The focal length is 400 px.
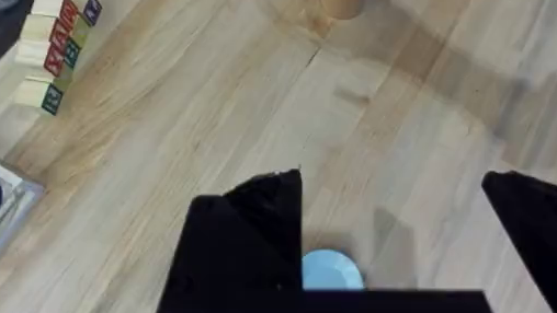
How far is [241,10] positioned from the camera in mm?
515

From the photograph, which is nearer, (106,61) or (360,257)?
(360,257)

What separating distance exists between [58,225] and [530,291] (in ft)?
1.687

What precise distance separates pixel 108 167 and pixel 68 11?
182 millimetres

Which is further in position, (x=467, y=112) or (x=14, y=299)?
(x=467, y=112)

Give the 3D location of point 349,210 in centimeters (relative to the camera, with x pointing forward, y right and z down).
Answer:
(44.5, 8.0, 6.1)

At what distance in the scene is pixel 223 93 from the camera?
19.05 inches

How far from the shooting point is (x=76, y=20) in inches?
18.80

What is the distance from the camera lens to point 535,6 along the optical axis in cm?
51.4

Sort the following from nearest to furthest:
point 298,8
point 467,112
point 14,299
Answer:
1. point 14,299
2. point 467,112
3. point 298,8

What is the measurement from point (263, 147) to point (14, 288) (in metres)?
0.294

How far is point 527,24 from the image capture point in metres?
0.506

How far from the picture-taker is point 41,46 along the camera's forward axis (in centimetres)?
43.5

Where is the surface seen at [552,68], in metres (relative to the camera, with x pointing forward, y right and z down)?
(0.490, 0.351, -0.113)

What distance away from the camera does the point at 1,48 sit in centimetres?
145.2

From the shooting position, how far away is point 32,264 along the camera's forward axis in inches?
17.09

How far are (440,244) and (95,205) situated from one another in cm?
38.1

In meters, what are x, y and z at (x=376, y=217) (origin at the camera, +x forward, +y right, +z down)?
(0.443, 0.110, 0.068)

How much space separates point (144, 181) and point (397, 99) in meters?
0.312

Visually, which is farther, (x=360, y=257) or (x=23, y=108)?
(x=23, y=108)

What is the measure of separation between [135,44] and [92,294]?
292mm

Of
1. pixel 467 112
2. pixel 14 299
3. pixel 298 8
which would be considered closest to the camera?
pixel 14 299

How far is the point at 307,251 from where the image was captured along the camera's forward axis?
1.423 ft
